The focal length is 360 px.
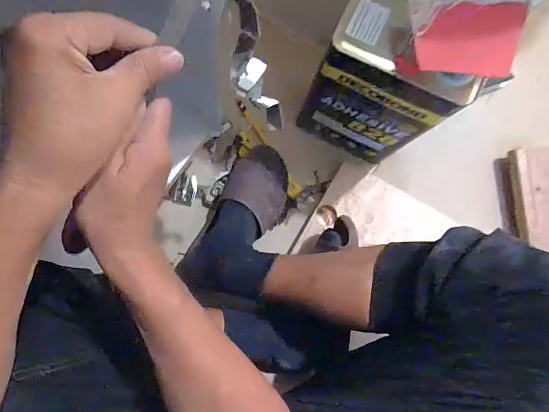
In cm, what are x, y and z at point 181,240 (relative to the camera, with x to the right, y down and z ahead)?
(-15.7, 5.9, 58.6)

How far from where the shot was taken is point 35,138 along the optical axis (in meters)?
0.186

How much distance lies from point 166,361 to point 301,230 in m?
0.371

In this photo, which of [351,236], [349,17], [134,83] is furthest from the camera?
[351,236]

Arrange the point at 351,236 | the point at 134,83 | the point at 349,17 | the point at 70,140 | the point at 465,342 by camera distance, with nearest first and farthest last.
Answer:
the point at 70,140
the point at 134,83
the point at 465,342
the point at 349,17
the point at 351,236

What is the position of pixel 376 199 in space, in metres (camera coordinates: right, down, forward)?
(0.165, -0.008, 0.629)

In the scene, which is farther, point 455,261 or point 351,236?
point 351,236

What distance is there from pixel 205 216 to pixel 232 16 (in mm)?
310

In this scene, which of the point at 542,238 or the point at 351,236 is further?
the point at 542,238

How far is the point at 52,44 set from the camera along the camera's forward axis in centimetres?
18.1

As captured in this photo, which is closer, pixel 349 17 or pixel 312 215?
pixel 349 17

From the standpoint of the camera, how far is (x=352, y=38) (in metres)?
0.409

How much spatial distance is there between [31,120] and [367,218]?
1.697 ft

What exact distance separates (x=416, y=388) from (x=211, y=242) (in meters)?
0.322

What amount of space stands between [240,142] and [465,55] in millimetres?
336

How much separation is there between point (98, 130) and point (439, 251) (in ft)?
1.106

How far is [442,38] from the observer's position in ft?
1.270

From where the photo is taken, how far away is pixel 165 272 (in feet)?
0.868

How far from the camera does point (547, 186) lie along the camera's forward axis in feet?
2.046

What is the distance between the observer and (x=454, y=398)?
1.153 ft

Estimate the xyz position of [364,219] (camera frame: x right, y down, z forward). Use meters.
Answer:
(0.144, 0.025, 0.613)

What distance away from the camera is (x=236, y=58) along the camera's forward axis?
0.320 m

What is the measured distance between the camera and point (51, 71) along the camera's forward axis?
0.601 feet
